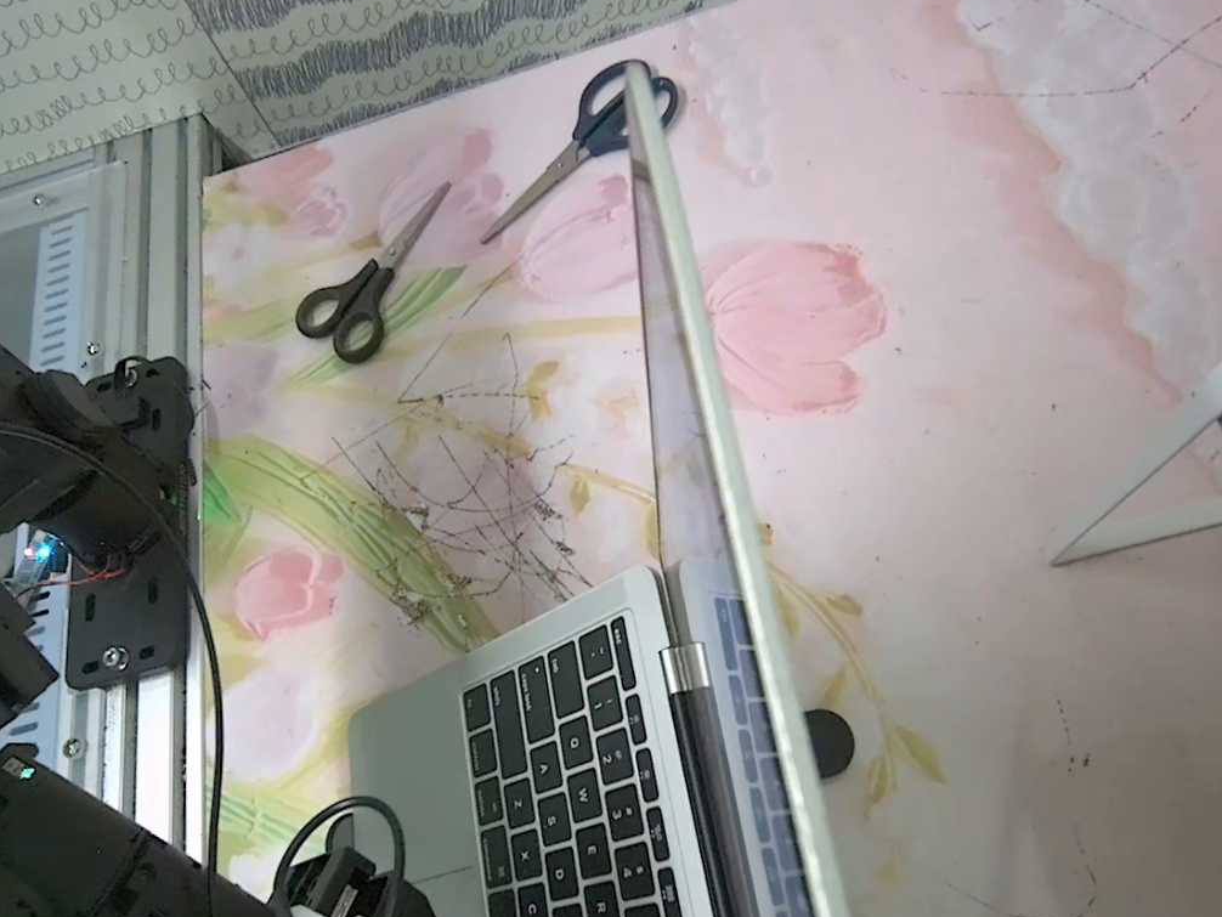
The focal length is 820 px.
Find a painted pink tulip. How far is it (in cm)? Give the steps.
Pixel: (791, 298)
Edge pixels: (795, 242), (795, 413)
Apparent size = 413 - 242 = 171 px
Actual size ≈ 10.6 cm
Depth = focal length * actual size / apparent size = 820 * 10.6 / 171 = 50.8 cm
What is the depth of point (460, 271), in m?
0.537
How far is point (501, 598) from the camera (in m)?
0.454
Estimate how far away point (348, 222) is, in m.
0.569
